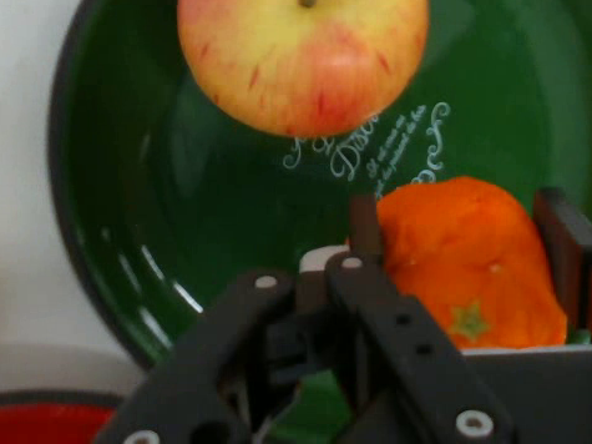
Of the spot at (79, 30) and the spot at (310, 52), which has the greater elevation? the spot at (310, 52)
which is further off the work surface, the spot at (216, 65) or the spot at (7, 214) the spot at (216, 65)
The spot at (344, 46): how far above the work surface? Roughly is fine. roughly 7 centimetres
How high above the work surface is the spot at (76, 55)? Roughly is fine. roughly 3 centimetres
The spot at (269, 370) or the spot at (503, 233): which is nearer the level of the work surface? the spot at (503, 233)
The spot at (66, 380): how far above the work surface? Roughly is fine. roughly 0 centimetres
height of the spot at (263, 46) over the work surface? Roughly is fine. roughly 7 centimetres
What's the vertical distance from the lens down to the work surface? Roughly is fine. roughly 30 centimetres
